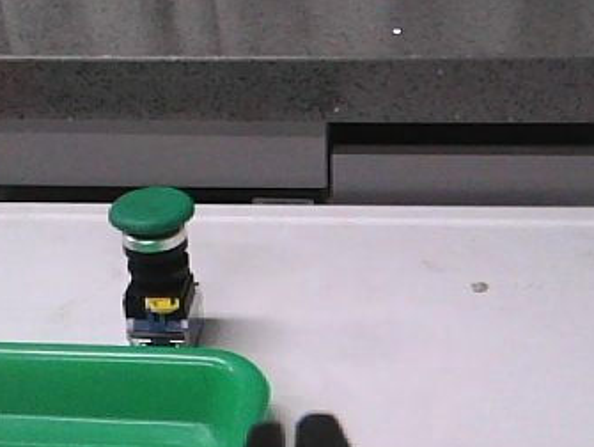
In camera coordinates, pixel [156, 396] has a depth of 37.5cm.
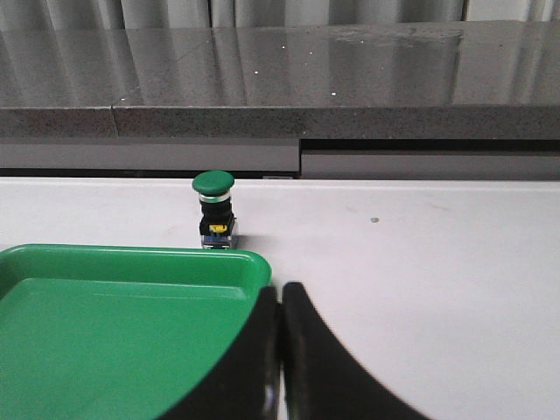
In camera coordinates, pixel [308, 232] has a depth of 44.9cm.
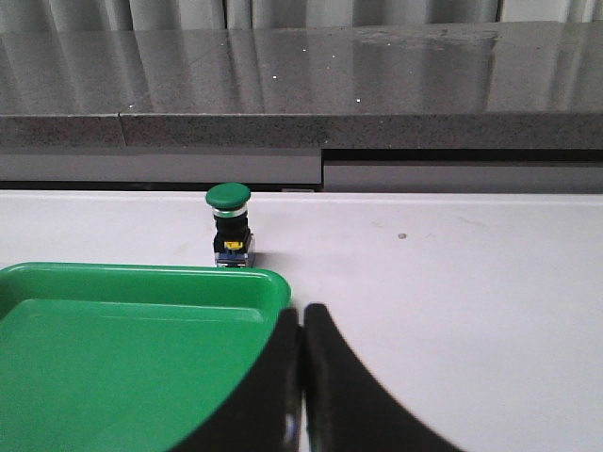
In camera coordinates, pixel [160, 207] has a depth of 53.6cm.
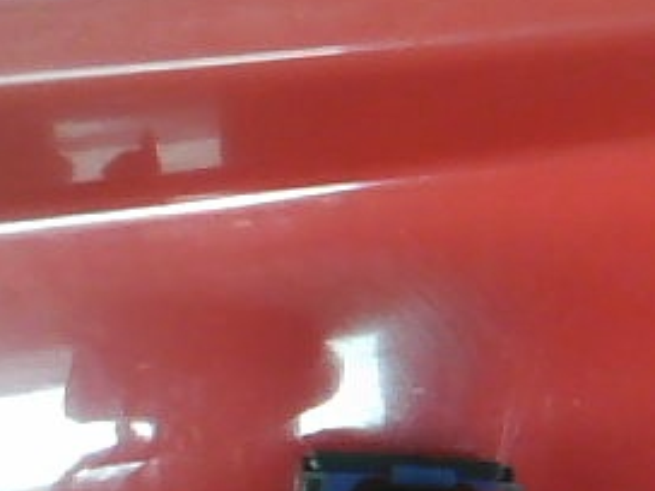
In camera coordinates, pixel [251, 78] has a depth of 16.0cm.
